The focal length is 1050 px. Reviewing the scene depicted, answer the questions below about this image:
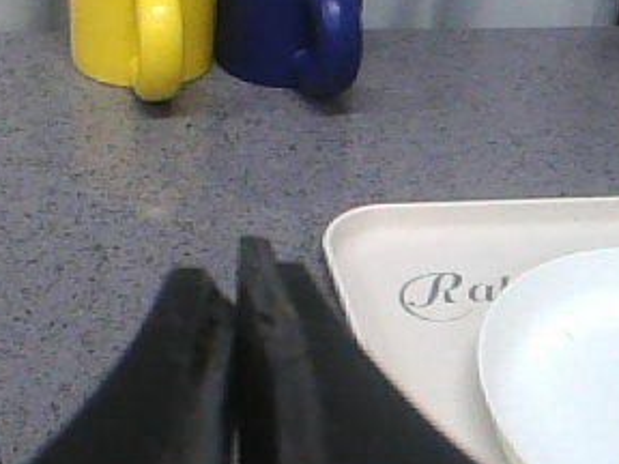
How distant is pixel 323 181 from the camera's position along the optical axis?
1.730ft

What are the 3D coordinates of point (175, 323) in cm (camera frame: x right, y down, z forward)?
(-1.3, 0.9, 10.5)

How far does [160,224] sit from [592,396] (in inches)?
7.79

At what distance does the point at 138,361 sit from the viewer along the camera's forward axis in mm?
97

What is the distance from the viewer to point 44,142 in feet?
1.770

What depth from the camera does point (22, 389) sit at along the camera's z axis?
386mm

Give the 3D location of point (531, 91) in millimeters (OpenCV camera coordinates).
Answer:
(132, -84, 634)

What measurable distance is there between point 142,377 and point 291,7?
0.506m

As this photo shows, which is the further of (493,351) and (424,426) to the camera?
(493,351)

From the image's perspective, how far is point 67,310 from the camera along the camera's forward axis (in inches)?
16.81

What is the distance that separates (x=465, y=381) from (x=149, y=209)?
6.68 inches

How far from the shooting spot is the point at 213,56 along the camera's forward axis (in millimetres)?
631

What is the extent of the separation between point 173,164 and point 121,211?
0.050 meters

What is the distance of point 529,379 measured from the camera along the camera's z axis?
0.411 meters

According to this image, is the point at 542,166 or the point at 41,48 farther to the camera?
the point at 41,48

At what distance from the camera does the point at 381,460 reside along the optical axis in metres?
0.080

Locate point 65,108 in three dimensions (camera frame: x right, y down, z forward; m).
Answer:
(-0.135, -0.068, 0.573)

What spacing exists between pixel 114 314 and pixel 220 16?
24.7 cm

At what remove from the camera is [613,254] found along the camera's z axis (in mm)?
454

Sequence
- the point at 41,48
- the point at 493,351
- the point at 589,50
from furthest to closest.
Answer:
the point at 589,50 > the point at 41,48 > the point at 493,351

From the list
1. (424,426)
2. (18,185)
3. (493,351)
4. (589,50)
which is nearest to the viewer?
(424,426)

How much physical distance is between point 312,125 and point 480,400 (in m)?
0.219

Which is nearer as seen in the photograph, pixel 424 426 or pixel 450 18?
pixel 424 426
